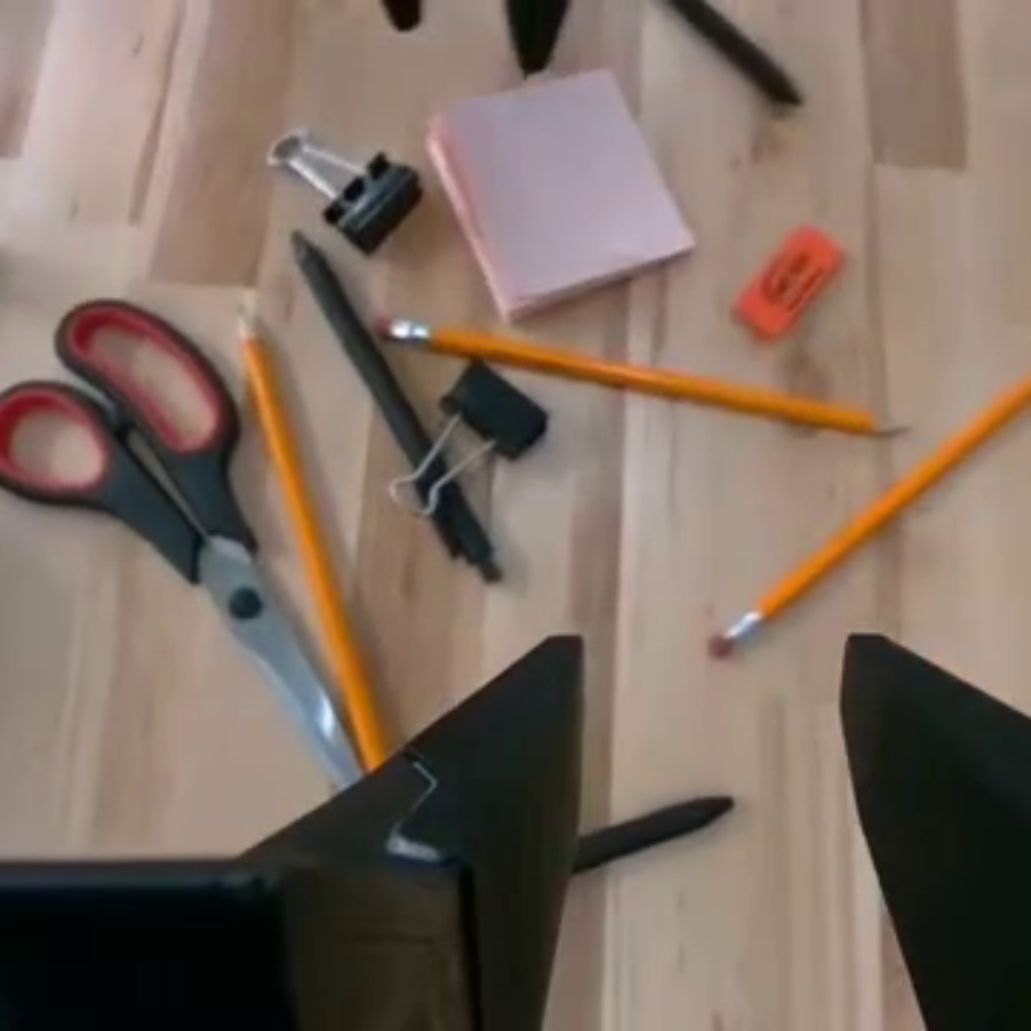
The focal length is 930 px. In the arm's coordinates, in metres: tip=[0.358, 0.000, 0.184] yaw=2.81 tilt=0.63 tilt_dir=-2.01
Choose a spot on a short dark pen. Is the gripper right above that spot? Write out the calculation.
Short dark pen: at (642, 837)
Where the gripper would land: (633, 749)
Error right in the picture ~ 0.002 m
Error up in the picture ~ -0.028 m
Picture right, in the arm's axes = (cos(yaw), sin(yaw)) = (cos(2.81), sin(2.81)) = (-0.946, 0.326)
Picture up, in the arm's axes = (-sin(yaw), cos(yaw)) = (-0.326, -0.946)
Move = error right * picture right + error up * picture up = 0.002 * (-0.946, 0.326) + (-0.028) * (-0.326, -0.946) = (0.007, 0.027) m
Target = tip + move = (0.358, 0.000) + (0.007, 0.027) = (0.365, 0.027) m
Distance to move = sqrt(0.007**2 + 0.027**2) = 0.028 m
Lined up (within 0.02 m)? 0.028 >= 0.02, so no
